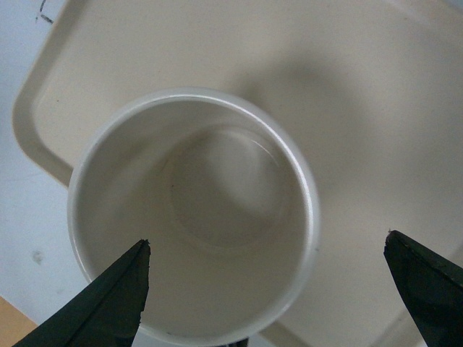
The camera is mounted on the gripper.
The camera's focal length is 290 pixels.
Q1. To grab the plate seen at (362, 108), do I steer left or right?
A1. Right

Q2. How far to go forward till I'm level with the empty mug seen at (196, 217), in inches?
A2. 3.0 in

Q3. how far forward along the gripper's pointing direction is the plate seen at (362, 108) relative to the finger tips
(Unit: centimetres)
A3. 9.5 cm

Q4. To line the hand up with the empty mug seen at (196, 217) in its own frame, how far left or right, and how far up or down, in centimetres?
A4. 3.2 cm left, 4.9 cm down

